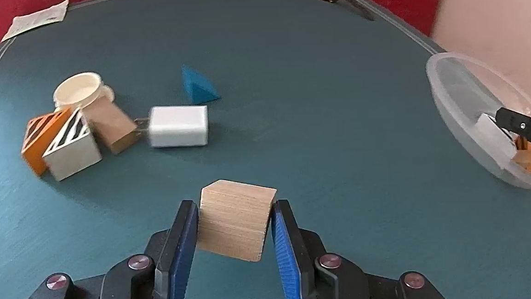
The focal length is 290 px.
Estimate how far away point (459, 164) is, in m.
0.211
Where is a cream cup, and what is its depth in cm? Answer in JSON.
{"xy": [80, 89], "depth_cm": 24.4}
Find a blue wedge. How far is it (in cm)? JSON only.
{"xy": [199, 86], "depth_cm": 24.5}
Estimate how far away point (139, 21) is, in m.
0.399
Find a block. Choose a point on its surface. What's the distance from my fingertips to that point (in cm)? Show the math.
Where the fingertips would meet: pixel (237, 209), depth ≈ 13.1 cm
Block: pixel (236, 223), depth ≈ 11.6 cm
Forward = object depth − fingertip depth = 11.6 − 13.1 = -1.5 cm
Right of the fingertips ≈ 0.0 cm
Down from the fingertips ≈ 0.2 cm
Straight-line distance = √(forward² + right² + down²) = √((-1.5)² + 0.0² + 0.2²) = 1.5 cm
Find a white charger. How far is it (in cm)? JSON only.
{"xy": [179, 126], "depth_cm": 20.7}
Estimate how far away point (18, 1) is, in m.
0.454
